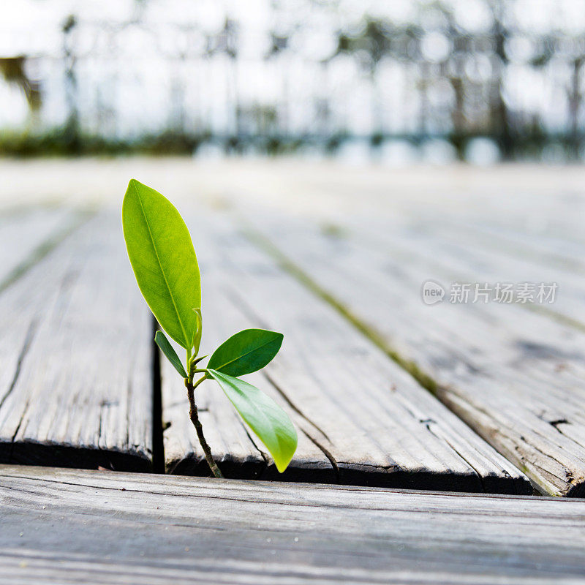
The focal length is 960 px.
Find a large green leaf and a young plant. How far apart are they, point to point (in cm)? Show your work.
Large green leaf: pixel (161, 259), depth ≈ 35.0 cm
Young plant: pixel (183, 322), depth ≈ 35.8 cm
Difference across the image ≈ 2.4 cm
Depth difference = 35.8 - 35.0 = 0.8 cm
Straight-line distance = sqrt(difference across the image^2 + depth difference^2) = sqrt(2.4^2 + 0.8^2) = 2.5 cm
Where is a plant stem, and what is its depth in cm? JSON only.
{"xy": [198, 422], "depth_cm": 37.1}
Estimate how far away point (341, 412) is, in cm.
46.5
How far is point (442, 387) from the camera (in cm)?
51.1
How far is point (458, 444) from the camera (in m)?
0.42
